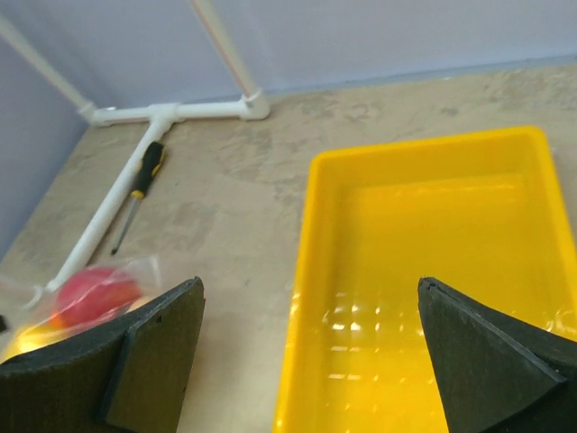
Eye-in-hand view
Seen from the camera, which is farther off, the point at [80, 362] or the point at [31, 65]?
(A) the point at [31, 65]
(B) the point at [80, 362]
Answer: (A) the point at [31, 65]
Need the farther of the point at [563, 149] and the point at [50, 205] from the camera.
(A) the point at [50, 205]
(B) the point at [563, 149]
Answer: (A) the point at [50, 205]
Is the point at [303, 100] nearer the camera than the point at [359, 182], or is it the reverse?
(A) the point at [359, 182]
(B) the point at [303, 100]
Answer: (A) the point at [359, 182]
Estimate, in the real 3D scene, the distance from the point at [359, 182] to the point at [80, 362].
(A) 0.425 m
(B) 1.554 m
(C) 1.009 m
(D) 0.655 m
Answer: (A) 0.425 m
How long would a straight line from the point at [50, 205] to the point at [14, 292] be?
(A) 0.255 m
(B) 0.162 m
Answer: (A) 0.255 m
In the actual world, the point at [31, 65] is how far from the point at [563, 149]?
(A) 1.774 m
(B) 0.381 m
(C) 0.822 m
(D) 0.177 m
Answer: (C) 0.822 m
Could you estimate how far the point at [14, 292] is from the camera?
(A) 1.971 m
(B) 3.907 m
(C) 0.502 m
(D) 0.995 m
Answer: (C) 0.502 m
